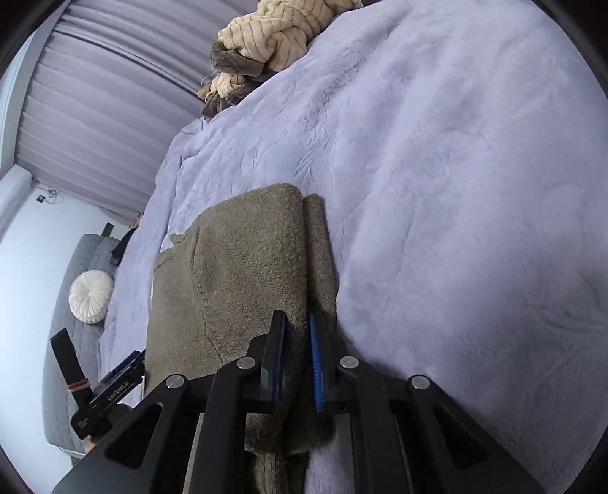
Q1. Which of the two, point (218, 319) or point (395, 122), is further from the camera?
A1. Point (218, 319).

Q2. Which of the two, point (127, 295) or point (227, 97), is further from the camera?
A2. Point (127, 295).

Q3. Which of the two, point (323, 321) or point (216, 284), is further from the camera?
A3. Point (216, 284).

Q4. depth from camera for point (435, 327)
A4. About 6.6 cm.

